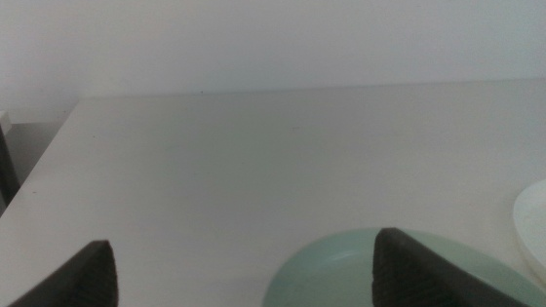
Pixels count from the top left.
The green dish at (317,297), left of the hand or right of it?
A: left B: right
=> B
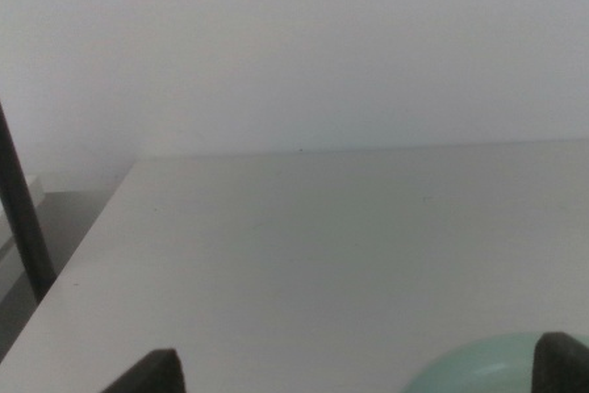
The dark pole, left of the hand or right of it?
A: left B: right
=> A
